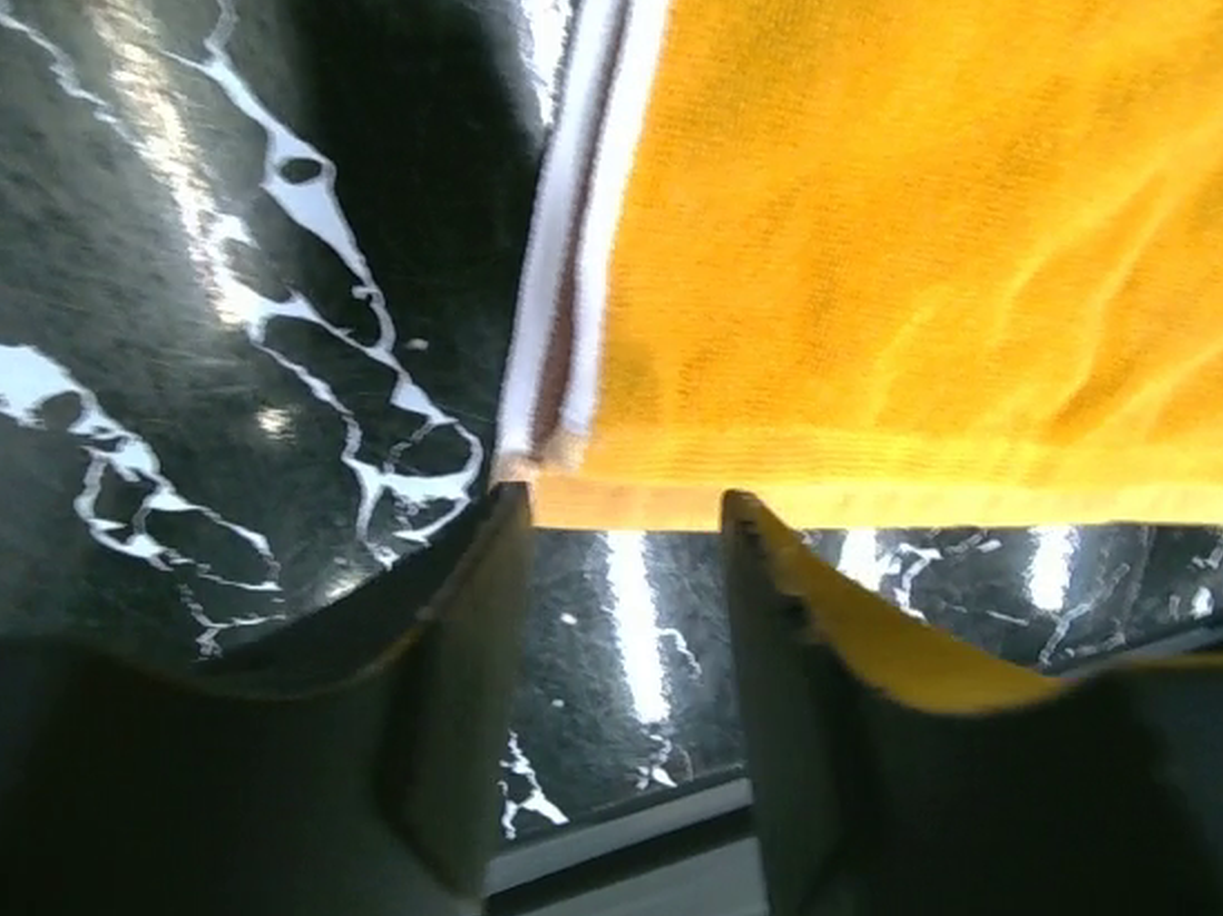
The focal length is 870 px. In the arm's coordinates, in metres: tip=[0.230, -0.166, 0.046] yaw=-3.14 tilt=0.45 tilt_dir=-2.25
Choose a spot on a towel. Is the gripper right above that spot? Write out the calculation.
Towel: at (947, 226)
Spot straight below the gripper: (587, 436)
Gap right in the picture ≈ 0.076 m
Gap up in the picture ≈ 0.035 m
Picture right, in the arm's axes = (cos(yaw), sin(yaw)) = (cos(-3.14), sin(-3.14)) = (-1.000, -0.002)
Picture up, in the arm's axes = (-sin(yaw), cos(yaw)) = (0.002, -1.000)
Move = gap right * picture right + gap up * picture up = 0.076 * (-1.000, -0.002) + 0.035 * (0.002, -1.000) = (-0.076, -0.035) m
Goal = tip + move = (0.230, -0.166) + (-0.076, -0.035) = (0.154, -0.201) m
Distance to move = sqrt((-0.076)^2 + (-0.035)^2) = 0.084 m
Lined up (within 0.02 m)? 0.084 >= 0.02, so no
